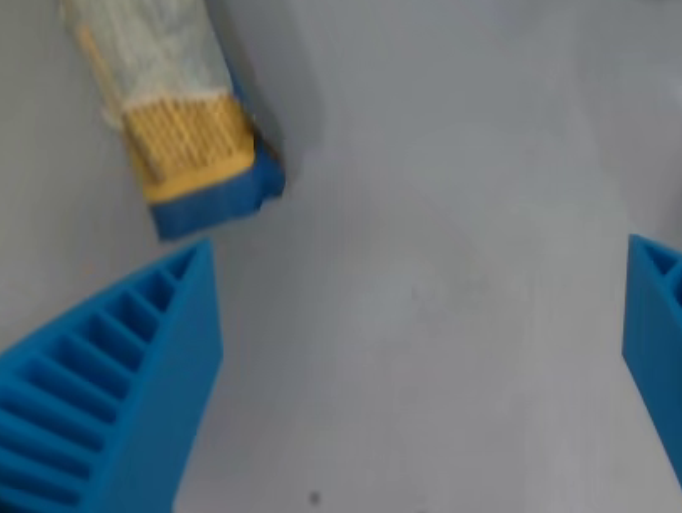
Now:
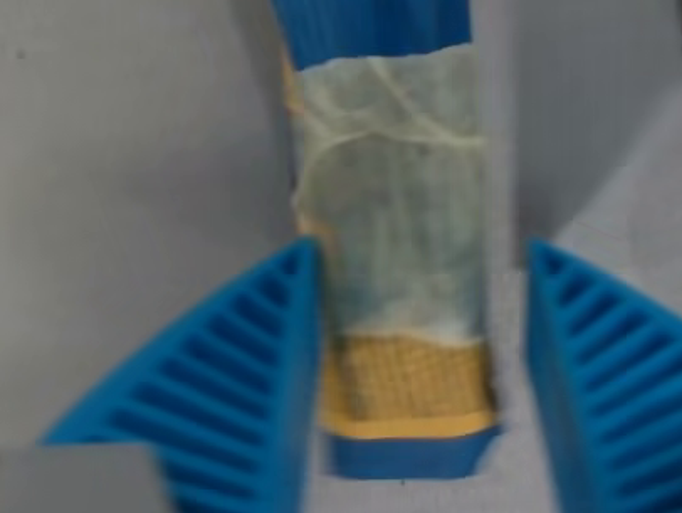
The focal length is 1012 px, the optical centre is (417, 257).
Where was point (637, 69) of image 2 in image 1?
out of view
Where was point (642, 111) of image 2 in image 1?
out of view
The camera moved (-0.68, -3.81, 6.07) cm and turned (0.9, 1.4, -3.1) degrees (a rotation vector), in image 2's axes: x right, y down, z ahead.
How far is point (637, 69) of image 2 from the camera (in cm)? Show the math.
Same point in image 1: out of view, so can't triangulate
Depth by eye ≈ 20.1 cm
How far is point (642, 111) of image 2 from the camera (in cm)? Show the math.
Same point in image 1: out of view, so can't triangulate
Depth by eye ≈ 20.4 cm
